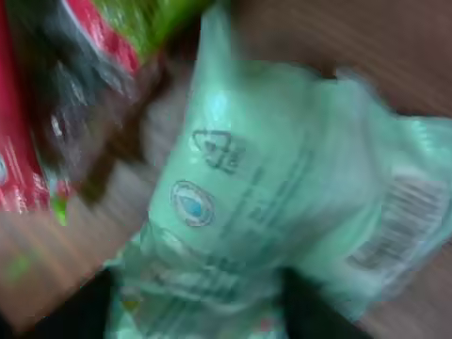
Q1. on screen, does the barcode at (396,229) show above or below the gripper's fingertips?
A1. Above.

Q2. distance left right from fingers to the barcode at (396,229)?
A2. Right by 5.1 cm.

